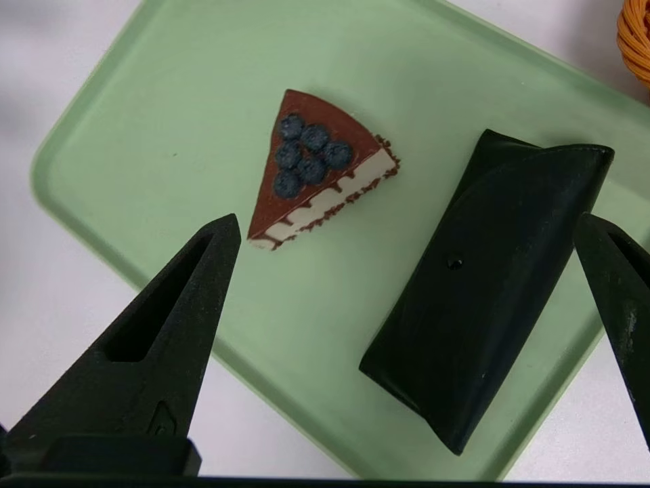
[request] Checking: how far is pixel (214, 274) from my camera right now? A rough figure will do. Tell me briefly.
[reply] The z-distance from the camera to pixel (214, 274) is 103 mm.
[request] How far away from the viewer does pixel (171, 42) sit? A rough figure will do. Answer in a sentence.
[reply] In this image, the depth of pixel (171, 42) is roughly 338 mm.
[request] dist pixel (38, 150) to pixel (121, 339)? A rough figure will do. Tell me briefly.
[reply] As the crow flies, pixel (38, 150) to pixel (121, 339) is 327 mm.
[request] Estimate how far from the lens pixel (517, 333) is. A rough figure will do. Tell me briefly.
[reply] The camera sees pixel (517, 333) at a depth of 213 mm.
